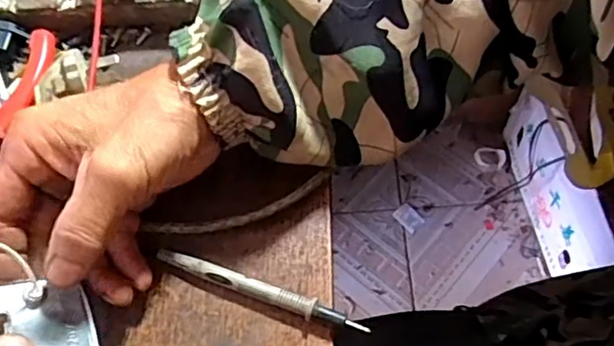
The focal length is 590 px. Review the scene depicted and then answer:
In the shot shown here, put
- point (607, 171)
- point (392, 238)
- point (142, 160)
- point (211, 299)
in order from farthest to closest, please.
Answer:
point (392, 238)
point (607, 171)
point (211, 299)
point (142, 160)

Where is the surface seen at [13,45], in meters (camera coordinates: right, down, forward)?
(-0.189, -0.082, 0.394)

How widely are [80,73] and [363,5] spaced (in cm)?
17.7

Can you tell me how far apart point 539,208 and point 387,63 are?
0.884 meters

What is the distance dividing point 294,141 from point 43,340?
15.6 cm

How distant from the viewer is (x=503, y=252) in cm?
114.2

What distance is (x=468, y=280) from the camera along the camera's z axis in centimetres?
111.8

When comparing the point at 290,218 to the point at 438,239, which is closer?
the point at 290,218

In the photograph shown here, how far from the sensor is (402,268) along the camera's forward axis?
1140mm

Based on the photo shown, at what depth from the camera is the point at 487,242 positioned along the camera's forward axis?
3.802 feet

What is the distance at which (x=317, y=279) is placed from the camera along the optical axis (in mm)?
329

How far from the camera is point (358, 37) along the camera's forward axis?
0.984 ft

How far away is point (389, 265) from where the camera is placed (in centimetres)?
114.3

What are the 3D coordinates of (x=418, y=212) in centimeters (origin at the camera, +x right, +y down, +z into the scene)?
(22.8, 8.0, 119.3)

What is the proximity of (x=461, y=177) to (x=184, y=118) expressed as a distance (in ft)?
3.297

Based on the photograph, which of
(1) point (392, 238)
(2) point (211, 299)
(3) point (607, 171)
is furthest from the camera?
(1) point (392, 238)

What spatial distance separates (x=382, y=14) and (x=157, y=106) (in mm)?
120

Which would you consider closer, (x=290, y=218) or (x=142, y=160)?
(x=142, y=160)

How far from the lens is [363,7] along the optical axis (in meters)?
0.297

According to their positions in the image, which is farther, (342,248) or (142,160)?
(342,248)

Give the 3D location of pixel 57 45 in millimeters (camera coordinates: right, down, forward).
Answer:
(-165, -85, 404)

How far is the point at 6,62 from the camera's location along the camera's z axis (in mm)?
393

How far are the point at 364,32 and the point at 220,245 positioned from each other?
5.66 inches
